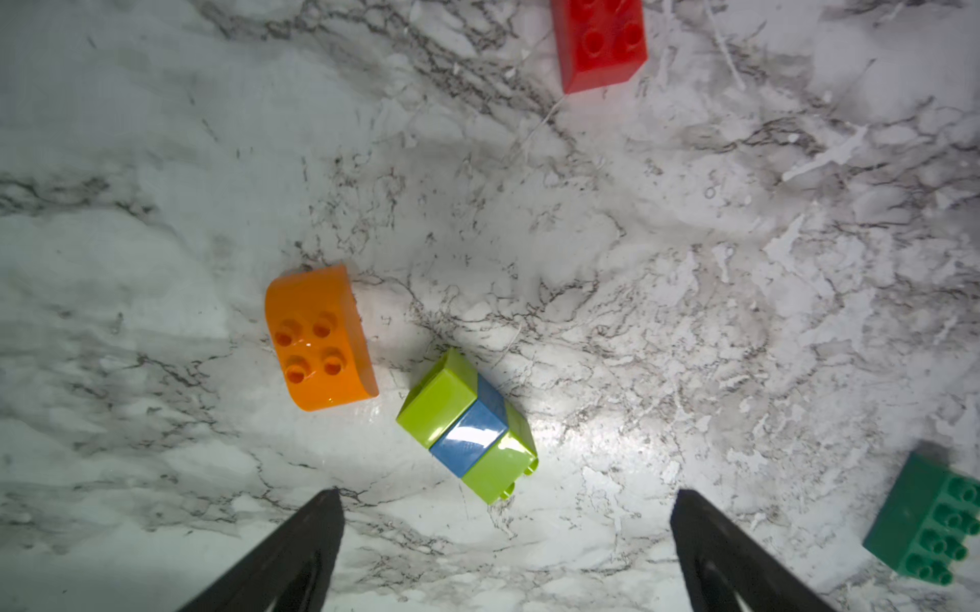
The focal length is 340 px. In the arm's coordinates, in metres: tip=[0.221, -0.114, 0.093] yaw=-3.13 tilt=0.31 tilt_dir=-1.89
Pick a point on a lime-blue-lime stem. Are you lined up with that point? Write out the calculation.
Lime-blue-lime stem: pixel (466, 426)
Going straight down, the gripper lands at: (488, 419)
Error right in the image ≈ -0.010 m
Error up in the image ≈ -0.003 m
Image right, in the arm's axes = (cos(yaw), sin(yaw)) = (cos(-3.13), sin(-3.13)) = (-1.000, -0.012)
Image up, in the arm's axes = (-sin(yaw), cos(yaw)) = (0.012, -1.000)
Move = error right × image right + error up × image up = -0.010 × (-1.000, -0.012) + (-0.003) × (0.012, -1.000) = (0.010, 0.003) m
New position = tip + move = (0.221, -0.114) + (0.010, 0.003) = (0.231, -0.111) m
Length of the move = √(0.010² + 0.003²) = 0.010 m
Lined up (within 0.02 m)? 0.010 < 0.02, so yes
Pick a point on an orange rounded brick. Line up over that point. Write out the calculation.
Orange rounded brick: pixel (318, 339)
Going straight down, the gripper lands at: (488, 419)
Error right in the image ≈ -0.073 m
Error up in the image ≈ 0.030 m
Image right, in the arm's axes = (cos(yaw), sin(yaw)) = (cos(-3.13), sin(-3.13)) = (-1.000, -0.012)
Image up, in the arm's axes = (-sin(yaw), cos(yaw)) = (0.012, -1.000)
Move = error right × image right + error up × image up = -0.073 × (-1.000, -0.012) + 0.030 × (0.012, -1.000) = (0.073, -0.029) m
New position = tip + move = (0.221, -0.114) + (0.073, -0.029) = (0.294, -0.143) m
Length of the move = √(0.073² + (-0.029)²) = 0.079 m
Lined up before moving (within 0.02 m)? 0.079 ≥ 0.02, so no
